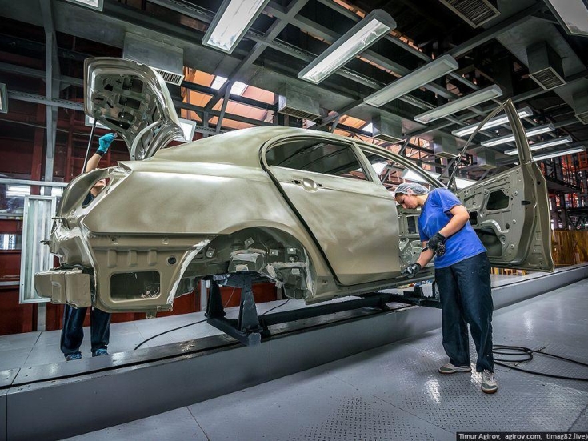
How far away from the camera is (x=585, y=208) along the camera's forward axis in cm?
1279

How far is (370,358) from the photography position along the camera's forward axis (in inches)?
97.3

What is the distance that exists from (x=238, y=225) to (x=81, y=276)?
0.78m

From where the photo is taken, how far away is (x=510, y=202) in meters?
2.86

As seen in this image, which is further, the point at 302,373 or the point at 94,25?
the point at 94,25

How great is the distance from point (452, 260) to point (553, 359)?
1.33 meters

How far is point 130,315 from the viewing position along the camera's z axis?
461cm

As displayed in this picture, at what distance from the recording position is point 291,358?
222 centimetres

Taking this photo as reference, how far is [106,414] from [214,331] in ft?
5.83

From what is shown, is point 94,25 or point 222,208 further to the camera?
point 94,25

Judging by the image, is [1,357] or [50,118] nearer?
[1,357]

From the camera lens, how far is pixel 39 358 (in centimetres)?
284

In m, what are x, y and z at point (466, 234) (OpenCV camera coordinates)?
(1.31, 0.11, 2.14)

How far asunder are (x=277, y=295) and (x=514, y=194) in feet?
14.0

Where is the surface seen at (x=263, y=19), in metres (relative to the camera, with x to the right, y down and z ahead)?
(-0.41, -2.69, 3.82)

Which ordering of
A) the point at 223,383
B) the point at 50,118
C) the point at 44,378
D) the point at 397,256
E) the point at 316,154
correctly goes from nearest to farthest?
the point at 44,378 < the point at 223,383 < the point at 397,256 < the point at 316,154 < the point at 50,118

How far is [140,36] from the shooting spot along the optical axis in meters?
3.35

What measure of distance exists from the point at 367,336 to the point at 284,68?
12.6 ft

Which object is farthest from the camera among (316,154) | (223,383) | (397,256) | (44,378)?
(316,154)

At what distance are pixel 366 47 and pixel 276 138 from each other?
2.12 metres

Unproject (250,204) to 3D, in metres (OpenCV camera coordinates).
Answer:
(-0.26, -0.09, 1.69)

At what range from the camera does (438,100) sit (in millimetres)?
6102

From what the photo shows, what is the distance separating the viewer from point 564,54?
453cm
